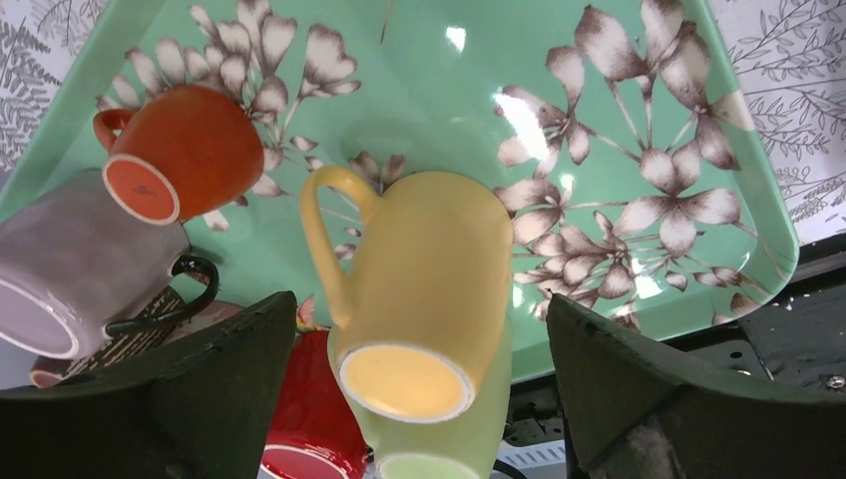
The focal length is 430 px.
### hey, could you tell me where the mug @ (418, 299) is compared to the gripper's fingertips? i'd like x, y, z in centimeters, with the camera's axes being x right, y down, z forward.
[0.0, 0.3, 1.8]

